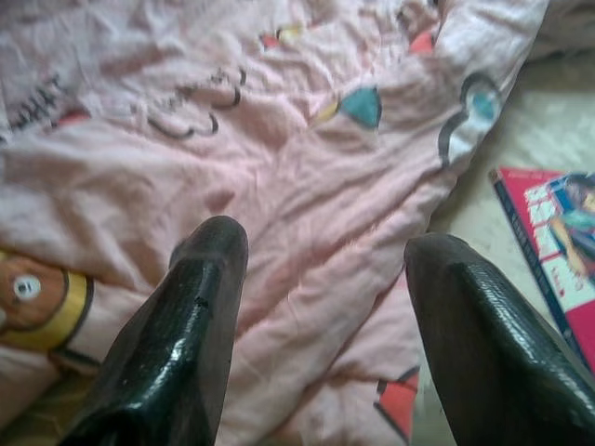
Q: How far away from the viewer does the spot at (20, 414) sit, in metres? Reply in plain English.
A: In this image, the depth of the spot at (20, 414) is roughly 0.211 metres.
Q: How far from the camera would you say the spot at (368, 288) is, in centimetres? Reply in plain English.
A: Seen from the camera, the spot at (368, 288) lies at a depth of 22.7 centimetres.
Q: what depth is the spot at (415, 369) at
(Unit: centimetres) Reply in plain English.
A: The estimated depth of the spot at (415, 369) from the camera is 21.6 centimetres.
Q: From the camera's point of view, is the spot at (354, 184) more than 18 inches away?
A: No.
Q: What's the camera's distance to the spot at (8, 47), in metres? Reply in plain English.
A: The spot at (8, 47) appears at a camera distance of 0.342 metres.
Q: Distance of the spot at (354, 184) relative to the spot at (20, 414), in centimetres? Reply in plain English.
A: The straight-line distance between the spot at (20, 414) and the spot at (354, 184) is 24.2 centimetres.
